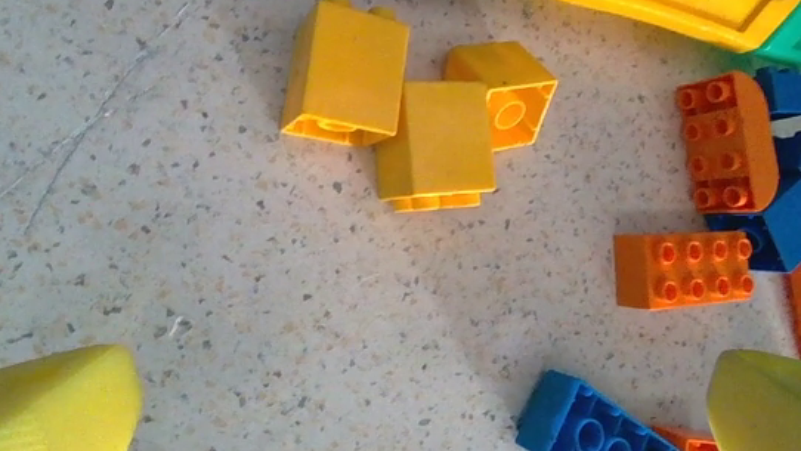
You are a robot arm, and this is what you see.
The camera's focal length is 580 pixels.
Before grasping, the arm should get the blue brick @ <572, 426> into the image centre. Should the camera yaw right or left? Right.
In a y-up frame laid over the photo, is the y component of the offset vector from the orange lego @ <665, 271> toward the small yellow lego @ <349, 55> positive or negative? Positive.
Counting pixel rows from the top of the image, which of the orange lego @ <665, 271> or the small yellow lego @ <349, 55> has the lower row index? The small yellow lego.
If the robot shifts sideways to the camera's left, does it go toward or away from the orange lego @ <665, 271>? Away from.
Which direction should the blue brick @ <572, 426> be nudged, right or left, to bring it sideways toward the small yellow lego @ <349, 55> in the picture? Left.
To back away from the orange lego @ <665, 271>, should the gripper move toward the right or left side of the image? Left.
